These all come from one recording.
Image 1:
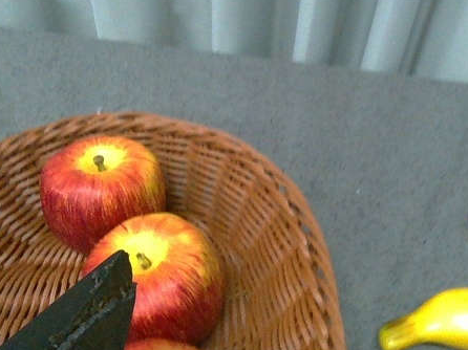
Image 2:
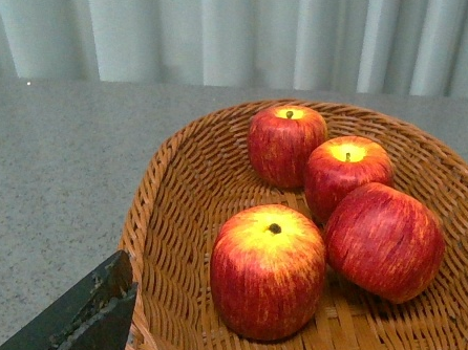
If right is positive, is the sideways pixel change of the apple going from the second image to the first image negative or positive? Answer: negative
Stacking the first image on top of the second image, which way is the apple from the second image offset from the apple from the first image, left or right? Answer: right
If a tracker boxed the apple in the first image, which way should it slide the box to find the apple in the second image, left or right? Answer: right
